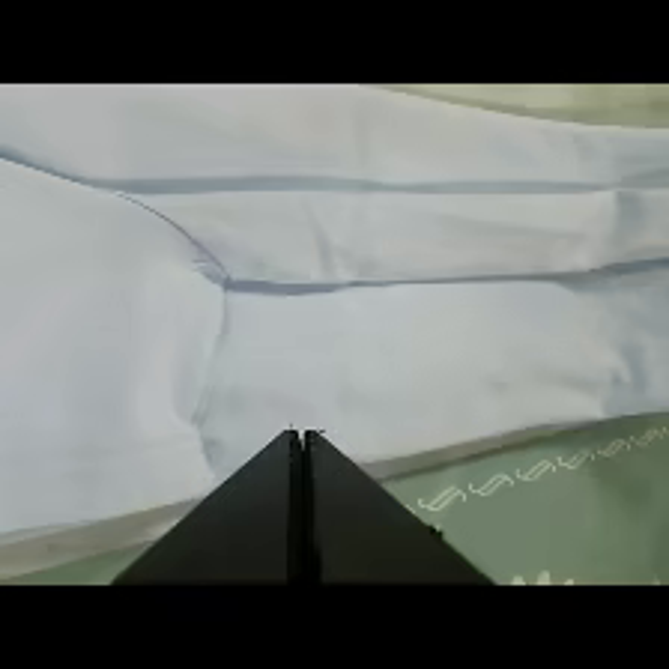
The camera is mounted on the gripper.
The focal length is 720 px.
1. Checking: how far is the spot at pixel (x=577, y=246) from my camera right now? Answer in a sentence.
I'd say 16.4 in.
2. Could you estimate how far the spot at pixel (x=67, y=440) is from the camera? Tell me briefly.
Maybe 10.2 in.
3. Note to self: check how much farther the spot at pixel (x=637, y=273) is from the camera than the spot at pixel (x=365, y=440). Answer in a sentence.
The gap is 4.5 in.
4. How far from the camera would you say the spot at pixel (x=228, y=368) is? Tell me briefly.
Roughly 11.5 in from the viewpoint.
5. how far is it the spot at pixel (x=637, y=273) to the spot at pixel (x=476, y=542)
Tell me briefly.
Roughly 8.0 in in a straight line.
